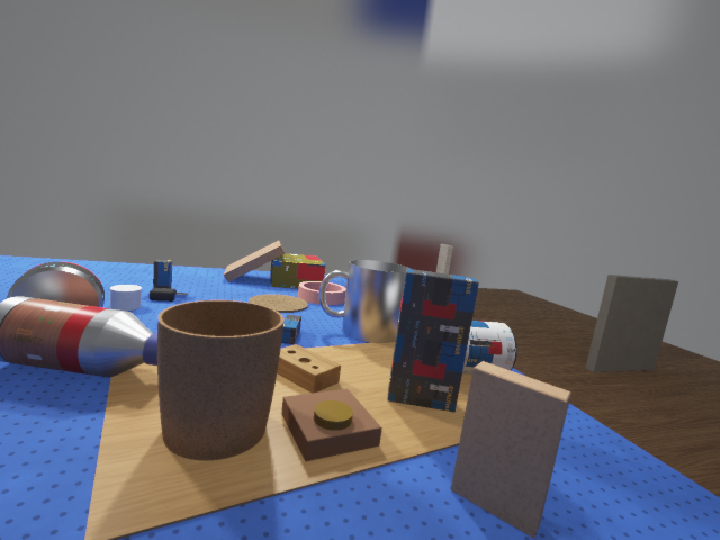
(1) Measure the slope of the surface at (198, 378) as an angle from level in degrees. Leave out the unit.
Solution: 87
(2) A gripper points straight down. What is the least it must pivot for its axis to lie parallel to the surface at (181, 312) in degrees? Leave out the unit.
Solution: 1
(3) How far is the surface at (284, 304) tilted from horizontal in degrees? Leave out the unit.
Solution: 0
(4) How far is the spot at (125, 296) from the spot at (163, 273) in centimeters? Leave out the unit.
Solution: 10.0
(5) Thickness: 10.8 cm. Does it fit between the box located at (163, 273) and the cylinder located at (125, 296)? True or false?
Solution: false
